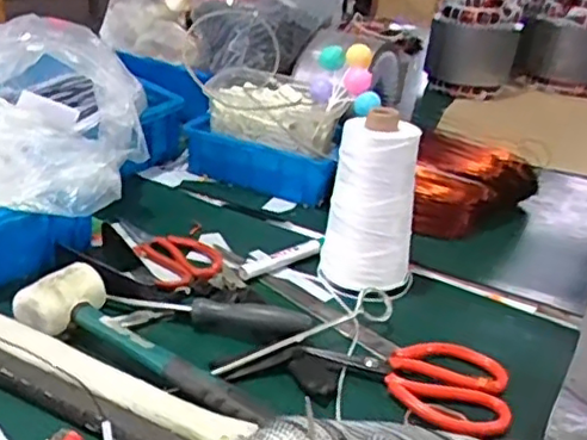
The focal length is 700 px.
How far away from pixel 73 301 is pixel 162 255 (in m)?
0.145

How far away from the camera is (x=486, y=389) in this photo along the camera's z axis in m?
0.578

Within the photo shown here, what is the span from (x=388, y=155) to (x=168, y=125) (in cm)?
32.2

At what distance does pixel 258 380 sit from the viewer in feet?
1.801

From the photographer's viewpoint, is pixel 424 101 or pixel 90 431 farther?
pixel 424 101

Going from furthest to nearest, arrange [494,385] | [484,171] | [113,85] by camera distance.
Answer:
[484,171], [113,85], [494,385]

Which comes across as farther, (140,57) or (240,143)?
(140,57)

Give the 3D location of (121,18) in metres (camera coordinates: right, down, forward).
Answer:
(-0.241, -0.282, 0.969)

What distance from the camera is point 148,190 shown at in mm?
815

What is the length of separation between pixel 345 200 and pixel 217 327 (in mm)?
171

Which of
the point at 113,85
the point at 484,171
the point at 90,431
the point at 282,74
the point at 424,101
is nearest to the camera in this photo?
the point at 90,431

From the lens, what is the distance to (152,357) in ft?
1.761

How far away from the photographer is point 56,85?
0.813m

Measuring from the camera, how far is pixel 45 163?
0.639m

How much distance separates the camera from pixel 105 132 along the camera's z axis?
0.751 metres

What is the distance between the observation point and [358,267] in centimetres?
69.4

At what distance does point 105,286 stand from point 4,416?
145mm

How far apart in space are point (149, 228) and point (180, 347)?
0.201 m

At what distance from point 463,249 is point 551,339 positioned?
0.152 m

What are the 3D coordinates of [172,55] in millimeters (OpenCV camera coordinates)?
(-167, -227, 961)

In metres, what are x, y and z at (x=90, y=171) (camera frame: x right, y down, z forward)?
(-0.186, -0.045, 0.631)

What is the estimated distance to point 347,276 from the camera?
69.7 centimetres

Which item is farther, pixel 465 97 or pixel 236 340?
pixel 465 97
